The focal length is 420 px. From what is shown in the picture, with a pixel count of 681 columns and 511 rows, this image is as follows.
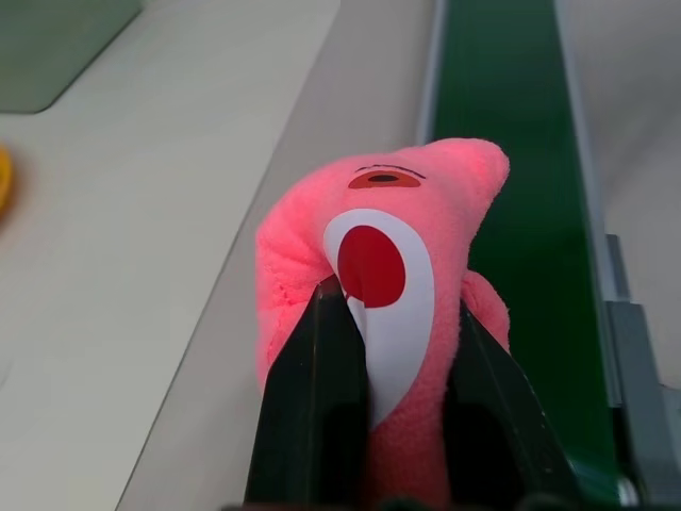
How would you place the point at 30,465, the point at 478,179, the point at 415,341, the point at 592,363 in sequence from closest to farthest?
the point at 415,341 → the point at 478,179 → the point at 592,363 → the point at 30,465

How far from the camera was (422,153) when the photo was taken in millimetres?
100

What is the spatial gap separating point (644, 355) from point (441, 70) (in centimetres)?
21.5

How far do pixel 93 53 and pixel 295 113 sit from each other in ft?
0.91

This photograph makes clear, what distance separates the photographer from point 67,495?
0.22m

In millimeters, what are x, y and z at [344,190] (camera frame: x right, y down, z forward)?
(1, -13, 78)

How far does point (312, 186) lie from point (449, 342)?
0.05m

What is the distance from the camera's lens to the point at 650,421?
0.15 metres

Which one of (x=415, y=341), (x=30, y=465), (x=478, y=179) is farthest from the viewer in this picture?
(x=30, y=465)

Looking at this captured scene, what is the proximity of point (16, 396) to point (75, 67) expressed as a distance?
0.37 metres

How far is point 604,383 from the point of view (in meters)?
0.16

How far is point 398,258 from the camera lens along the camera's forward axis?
6.3 cm

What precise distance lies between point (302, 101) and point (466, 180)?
34.1 centimetres

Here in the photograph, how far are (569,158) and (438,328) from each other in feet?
0.69

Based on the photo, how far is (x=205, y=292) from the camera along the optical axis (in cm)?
28.5

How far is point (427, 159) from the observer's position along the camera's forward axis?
0.309ft

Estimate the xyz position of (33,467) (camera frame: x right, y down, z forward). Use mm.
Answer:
(-168, 116, 229)

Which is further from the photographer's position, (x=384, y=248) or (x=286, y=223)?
(x=286, y=223)

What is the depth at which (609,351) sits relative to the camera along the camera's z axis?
16.4 centimetres

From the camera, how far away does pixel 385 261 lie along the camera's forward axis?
0.209 ft

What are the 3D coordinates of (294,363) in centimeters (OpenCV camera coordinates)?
(-0.7, 1.5, 6.2)

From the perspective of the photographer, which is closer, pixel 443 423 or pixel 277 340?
pixel 443 423

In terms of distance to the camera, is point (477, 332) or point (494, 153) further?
point (494, 153)
